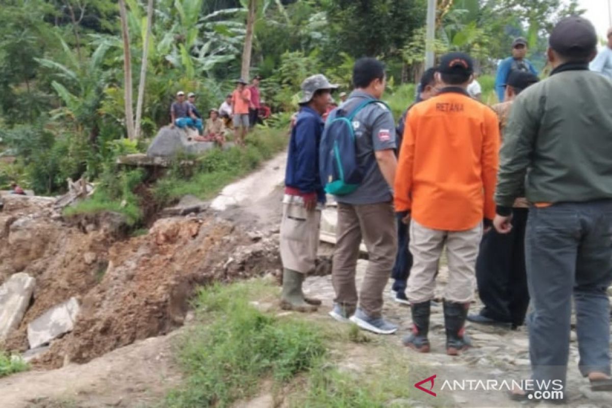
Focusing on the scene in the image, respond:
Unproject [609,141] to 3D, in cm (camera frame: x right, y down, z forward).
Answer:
(153, -31, 395)

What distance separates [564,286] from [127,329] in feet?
22.1

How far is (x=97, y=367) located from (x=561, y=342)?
3.95 metres

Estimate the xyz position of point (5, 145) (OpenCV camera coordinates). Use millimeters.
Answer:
(-10039, -1953, 26297)

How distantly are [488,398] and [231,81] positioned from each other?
68.8ft

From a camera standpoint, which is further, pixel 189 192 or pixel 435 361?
pixel 189 192

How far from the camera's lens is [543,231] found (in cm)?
400

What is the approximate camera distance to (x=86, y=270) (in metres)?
14.6

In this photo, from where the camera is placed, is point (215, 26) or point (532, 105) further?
point (215, 26)

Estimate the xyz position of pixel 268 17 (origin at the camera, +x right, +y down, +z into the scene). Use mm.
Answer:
(-1339, -6568, 27703)

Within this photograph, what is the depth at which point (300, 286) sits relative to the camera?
253 inches

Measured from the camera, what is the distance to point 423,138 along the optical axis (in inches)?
191

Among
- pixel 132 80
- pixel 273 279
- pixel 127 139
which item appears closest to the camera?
pixel 273 279

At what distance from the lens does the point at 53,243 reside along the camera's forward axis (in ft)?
52.5

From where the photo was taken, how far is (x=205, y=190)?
14.5m

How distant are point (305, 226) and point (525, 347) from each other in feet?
6.38

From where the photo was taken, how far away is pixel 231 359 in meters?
5.56

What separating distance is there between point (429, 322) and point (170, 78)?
16.3m

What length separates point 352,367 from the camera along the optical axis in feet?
16.0

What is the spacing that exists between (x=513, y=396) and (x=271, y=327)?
1.94 meters

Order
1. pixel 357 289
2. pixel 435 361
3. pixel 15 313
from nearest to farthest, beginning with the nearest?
pixel 435 361
pixel 357 289
pixel 15 313

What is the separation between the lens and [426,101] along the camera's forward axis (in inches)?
193
